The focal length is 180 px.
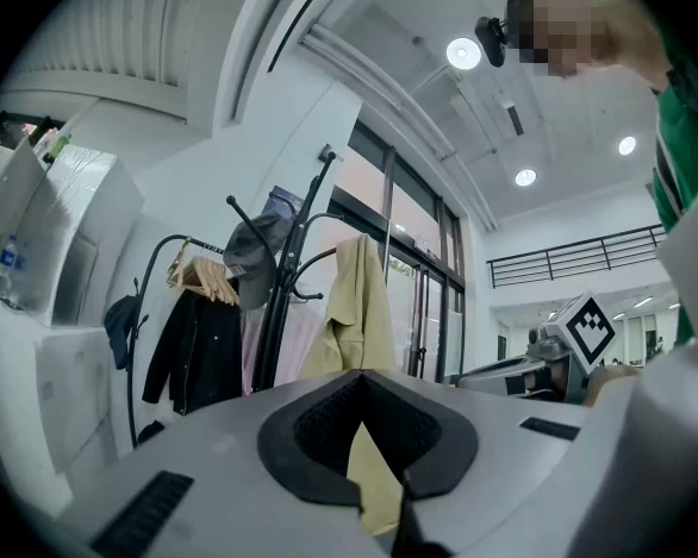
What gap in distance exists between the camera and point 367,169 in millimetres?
2287

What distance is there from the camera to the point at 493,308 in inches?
141.71

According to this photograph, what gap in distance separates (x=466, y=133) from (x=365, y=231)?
130.70 inches

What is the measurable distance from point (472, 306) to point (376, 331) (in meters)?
3.74

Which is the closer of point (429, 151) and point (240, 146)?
point (240, 146)

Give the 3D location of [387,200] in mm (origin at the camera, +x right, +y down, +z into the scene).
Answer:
(522, -1079, 2319)

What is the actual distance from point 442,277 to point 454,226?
5.946 feet

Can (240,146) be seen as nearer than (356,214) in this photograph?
Yes

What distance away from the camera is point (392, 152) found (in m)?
2.68

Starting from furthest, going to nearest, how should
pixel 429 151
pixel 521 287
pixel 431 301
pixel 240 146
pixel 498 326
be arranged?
pixel 498 326 → pixel 521 287 → pixel 429 151 → pixel 431 301 → pixel 240 146

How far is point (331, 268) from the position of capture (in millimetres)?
1740

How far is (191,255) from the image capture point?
0.70m

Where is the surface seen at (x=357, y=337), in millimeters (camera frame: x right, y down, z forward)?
(17, 112, 335)

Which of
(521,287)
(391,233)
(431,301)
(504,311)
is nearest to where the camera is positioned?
(391,233)

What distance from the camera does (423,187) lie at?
3.23m

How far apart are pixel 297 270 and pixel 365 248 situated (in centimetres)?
19.1

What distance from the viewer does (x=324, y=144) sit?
146.4 centimetres

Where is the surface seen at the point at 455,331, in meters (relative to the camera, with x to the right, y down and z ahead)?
(1.961, 0.966, 2.940)

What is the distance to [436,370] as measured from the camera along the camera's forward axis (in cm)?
244.5

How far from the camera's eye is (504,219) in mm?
3908

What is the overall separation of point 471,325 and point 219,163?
4235 millimetres

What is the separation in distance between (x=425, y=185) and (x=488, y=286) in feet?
9.47

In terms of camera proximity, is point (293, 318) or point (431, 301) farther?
point (431, 301)
